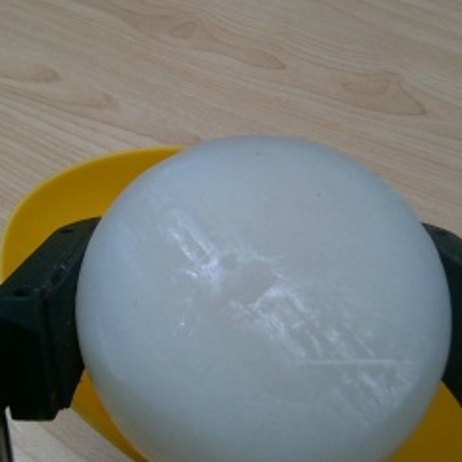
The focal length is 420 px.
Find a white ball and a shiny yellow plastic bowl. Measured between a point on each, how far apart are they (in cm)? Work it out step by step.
White ball: pixel (262, 293), depth ≈ 6.4 cm
Shiny yellow plastic bowl: pixel (74, 197), depth ≈ 11.3 cm
Difference across the image ≈ 4.9 cm
Depth difference = 11.3 - 6.4 = 4.9 cm
Straight-line distance = sqrt(difference across the image^2 + depth difference^2) = sqrt(4.9^2 + 4.9^2) = 6.9 cm
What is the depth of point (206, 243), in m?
0.067
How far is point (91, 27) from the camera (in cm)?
22.4
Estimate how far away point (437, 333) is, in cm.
6.6
